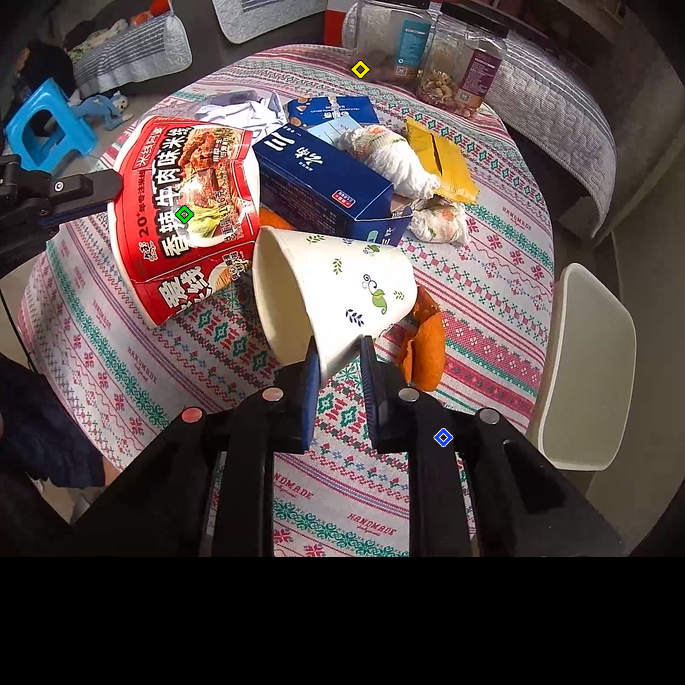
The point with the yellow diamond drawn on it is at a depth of 29.1 cm.
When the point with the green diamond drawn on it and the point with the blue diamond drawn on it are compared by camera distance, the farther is the point with the green diamond drawn on it.
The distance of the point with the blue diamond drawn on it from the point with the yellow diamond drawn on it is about 41.7 cm.
